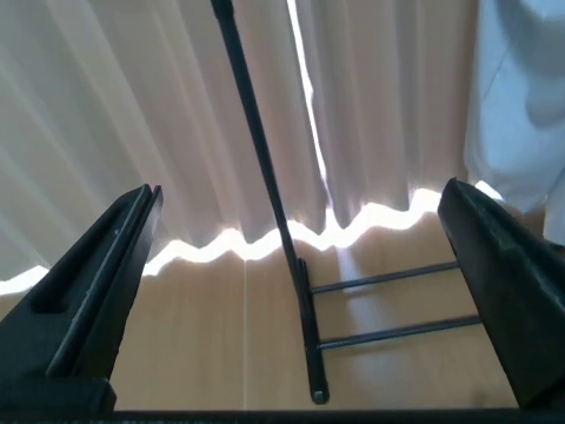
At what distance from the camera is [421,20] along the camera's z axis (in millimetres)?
811

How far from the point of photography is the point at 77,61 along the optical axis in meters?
0.808

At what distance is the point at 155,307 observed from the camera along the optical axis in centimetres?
110.3

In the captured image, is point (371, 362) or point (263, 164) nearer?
point (263, 164)

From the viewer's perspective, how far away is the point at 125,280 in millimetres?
143

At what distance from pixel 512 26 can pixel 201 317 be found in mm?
943

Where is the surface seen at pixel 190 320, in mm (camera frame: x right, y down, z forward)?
(-259, 301, 1048)

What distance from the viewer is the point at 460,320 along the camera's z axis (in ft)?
2.947

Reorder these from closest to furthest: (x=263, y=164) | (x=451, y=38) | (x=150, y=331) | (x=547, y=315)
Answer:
(x=547, y=315) → (x=263, y=164) → (x=451, y=38) → (x=150, y=331)

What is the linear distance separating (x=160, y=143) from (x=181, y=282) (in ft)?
1.432

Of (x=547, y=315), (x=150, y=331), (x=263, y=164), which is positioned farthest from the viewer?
(x=150, y=331)

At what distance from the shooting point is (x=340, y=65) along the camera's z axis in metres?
0.855

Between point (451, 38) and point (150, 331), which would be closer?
point (451, 38)

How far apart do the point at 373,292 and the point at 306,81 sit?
0.551m

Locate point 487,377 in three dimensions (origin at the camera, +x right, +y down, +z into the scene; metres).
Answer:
(0.426, 0.346, 0.807)

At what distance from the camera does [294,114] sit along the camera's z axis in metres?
0.912

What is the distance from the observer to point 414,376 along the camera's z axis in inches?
32.88

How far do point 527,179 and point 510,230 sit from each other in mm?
768

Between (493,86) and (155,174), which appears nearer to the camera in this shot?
(493,86)

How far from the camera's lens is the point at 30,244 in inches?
44.82

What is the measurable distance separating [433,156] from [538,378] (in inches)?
39.07

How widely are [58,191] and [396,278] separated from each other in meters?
0.931

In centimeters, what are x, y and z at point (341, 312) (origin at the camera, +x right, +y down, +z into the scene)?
(14.7, 25.6, 97.9)
